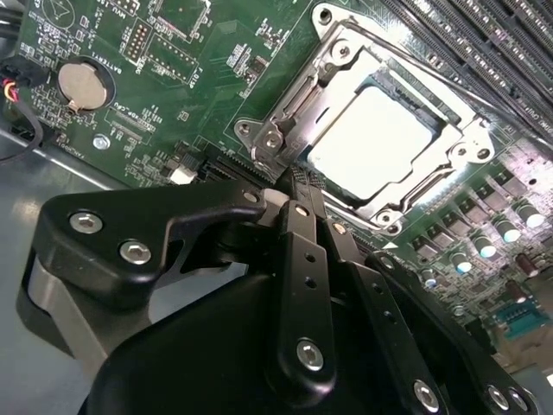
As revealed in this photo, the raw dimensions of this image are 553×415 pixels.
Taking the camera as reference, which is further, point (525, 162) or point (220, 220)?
point (525, 162)

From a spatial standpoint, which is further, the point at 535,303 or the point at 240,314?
the point at 535,303

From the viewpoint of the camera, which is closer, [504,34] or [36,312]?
[36,312]

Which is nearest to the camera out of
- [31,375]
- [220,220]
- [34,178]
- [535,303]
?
[220,220]

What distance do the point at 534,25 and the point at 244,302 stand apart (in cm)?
14.1

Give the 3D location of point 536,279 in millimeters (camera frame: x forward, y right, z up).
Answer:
(195, 151, -42)

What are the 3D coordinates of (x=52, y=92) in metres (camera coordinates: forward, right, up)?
(0.151, -0.099, 0.050)

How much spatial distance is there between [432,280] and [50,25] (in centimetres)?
21.9

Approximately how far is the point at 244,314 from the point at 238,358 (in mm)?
11

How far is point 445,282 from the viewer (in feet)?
0.665

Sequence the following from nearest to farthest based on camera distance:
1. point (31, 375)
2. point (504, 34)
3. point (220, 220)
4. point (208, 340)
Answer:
point (208, 340) → point (220, 220) → point (504, 34) → point (31, 375)

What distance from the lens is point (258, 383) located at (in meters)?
0.061

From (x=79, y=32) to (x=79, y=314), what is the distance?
4.78 inches

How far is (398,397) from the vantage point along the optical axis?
2.47 inches

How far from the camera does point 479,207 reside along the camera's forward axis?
0.166m

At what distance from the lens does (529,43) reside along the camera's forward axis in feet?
0.416

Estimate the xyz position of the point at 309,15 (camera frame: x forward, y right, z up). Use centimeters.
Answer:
(12.8, 1.3, 7.1)

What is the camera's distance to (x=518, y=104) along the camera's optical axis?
141mm

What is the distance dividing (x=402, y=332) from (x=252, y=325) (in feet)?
0.117

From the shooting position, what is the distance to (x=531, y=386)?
0.634 ft

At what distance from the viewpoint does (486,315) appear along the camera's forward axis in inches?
8.61

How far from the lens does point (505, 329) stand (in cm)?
21.5
